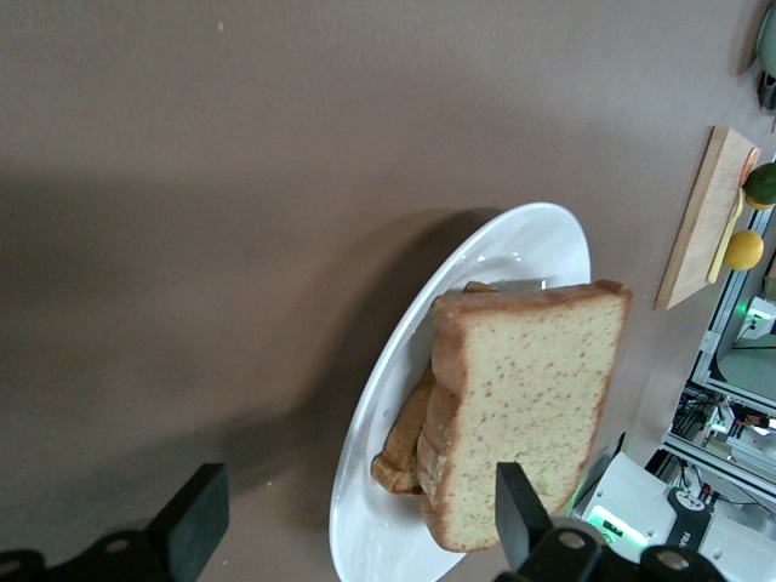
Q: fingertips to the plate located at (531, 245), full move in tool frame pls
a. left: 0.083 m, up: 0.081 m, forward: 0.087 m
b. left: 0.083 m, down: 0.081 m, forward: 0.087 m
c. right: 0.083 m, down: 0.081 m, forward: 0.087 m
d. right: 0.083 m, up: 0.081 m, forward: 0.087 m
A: d. right: 0.083 m, up: 0.081 m, forward: 0.087 m
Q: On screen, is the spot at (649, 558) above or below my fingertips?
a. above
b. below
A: b. below
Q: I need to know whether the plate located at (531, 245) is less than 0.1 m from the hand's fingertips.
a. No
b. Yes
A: a. No
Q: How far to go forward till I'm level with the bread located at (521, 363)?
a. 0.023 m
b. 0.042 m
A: b. 0.042 m
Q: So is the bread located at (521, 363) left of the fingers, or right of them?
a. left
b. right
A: b. right
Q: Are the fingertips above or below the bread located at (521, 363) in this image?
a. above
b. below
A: b. below
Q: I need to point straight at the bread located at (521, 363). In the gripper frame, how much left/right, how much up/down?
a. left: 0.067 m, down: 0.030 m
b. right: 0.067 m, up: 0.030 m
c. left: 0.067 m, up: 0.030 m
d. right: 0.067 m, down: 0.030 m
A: b. right: 0.067 m, up: 0.030 m
